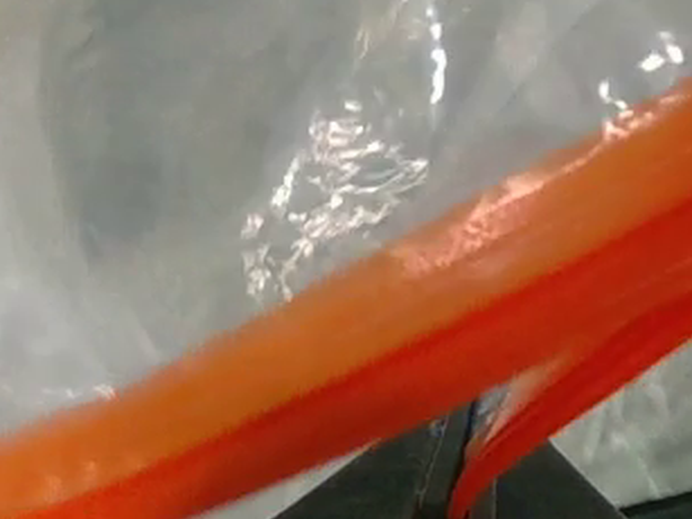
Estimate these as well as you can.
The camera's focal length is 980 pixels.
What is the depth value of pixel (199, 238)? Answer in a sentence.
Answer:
Pixel (199, 238) sits about 284 mm away.
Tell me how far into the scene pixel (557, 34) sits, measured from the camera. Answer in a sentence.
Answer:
The depth is 272 mm.
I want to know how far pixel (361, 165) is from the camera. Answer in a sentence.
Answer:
The camera is 284 mm from pixel (361, 165).
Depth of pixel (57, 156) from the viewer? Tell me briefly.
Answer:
Around 267 mm.
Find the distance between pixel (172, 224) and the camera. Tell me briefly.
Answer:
Roughly 282 mm from the viewpoint.
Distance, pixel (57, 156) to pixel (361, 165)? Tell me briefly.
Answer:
80 mm
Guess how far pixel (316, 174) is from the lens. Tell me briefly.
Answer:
About 285 mm from the camera.
